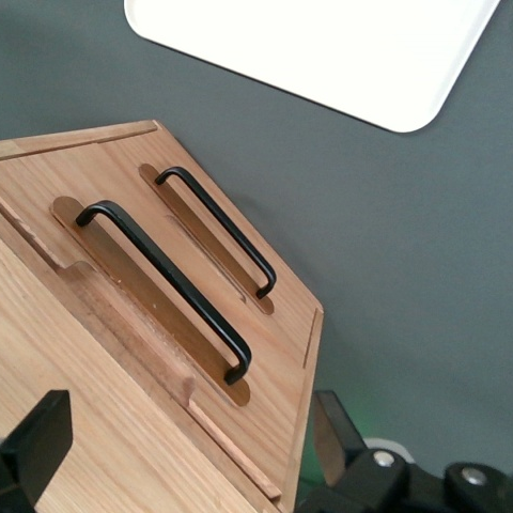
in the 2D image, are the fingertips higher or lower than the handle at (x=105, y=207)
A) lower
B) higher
A) lower
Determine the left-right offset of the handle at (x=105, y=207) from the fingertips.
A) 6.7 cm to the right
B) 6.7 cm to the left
B) 6.7 cm to the left
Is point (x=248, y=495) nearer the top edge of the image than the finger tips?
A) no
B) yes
A) no
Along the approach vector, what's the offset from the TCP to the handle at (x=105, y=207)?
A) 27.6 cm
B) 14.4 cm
B) 14.4 cm
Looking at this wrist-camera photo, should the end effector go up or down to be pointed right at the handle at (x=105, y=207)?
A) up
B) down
A) up
